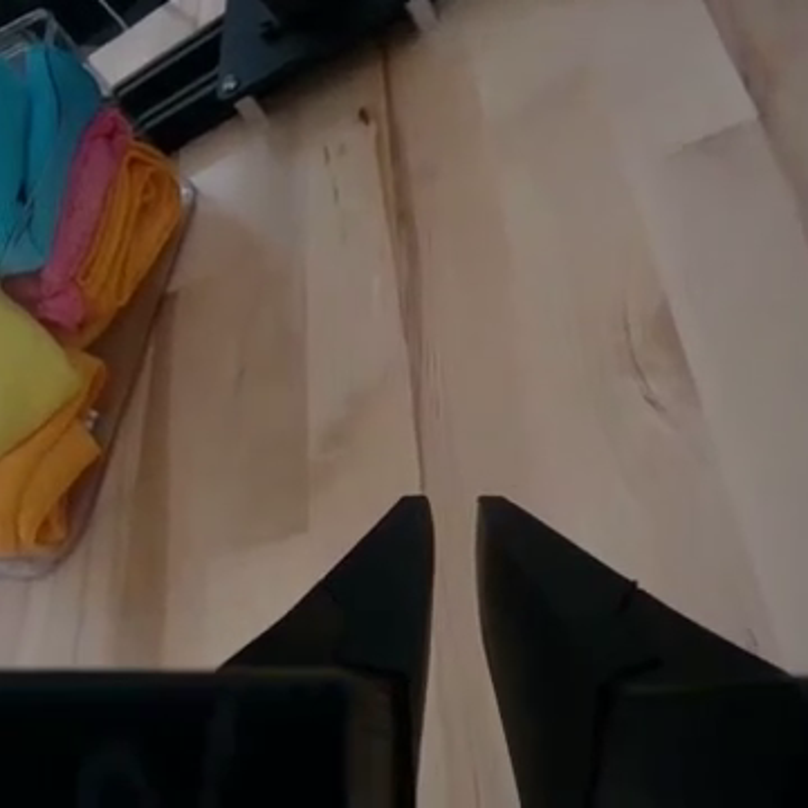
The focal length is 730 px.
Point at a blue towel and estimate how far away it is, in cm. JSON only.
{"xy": [28, 97], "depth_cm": 30.8}
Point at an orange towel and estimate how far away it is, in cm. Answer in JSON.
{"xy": [142, 203], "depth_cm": 36.4}
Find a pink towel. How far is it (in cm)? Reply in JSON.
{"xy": [48, 292], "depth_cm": 31.9}
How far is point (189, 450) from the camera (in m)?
0.312
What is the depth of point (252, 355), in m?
0.319
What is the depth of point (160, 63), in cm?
46.1
